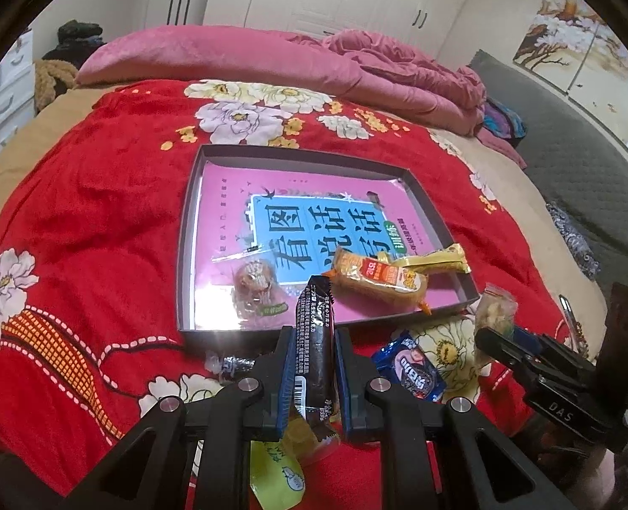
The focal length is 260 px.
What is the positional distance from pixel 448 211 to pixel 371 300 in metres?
0.242

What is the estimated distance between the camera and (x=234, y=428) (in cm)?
5.8

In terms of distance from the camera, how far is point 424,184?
402mm

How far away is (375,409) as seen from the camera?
0.227ft

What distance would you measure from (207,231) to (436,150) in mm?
518

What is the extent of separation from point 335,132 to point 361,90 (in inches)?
13.12

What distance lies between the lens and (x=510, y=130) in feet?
3.568

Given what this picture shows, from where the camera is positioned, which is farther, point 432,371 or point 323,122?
point 323,122

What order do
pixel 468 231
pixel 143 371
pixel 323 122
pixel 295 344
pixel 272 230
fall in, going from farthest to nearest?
1. pixel 323 122
2. pixel 468 231
3. pixel 272 230
4. pixel 143 371
5. pixel 295 344

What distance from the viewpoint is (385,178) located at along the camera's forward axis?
0.374 metres

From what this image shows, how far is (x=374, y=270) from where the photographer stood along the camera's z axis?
0.228 metres

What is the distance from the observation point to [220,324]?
192 millimetres

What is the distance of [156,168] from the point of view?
26.5cm

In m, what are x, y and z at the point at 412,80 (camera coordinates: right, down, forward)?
(0.312, -0.567, 0.665)

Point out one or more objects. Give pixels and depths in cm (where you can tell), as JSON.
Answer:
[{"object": "blue Oreo packet", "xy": [412, 371], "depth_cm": 19.0}, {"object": "pink quilt", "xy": [255, 58], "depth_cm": 49.1}, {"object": "gold wrapper", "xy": [439, 259], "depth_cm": 26.2}, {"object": "shallow grey box", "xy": [186, 247], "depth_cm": 20.7}, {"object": "clear-wrapped round pastry", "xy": [255, 282]}, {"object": "orange-wrapped cake", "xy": [378, 280], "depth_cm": 22.1}]

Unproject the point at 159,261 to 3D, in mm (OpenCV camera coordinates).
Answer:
(-138, 5, 203)

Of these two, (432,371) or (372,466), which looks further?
(432,371)

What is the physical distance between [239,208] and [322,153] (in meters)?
0.139
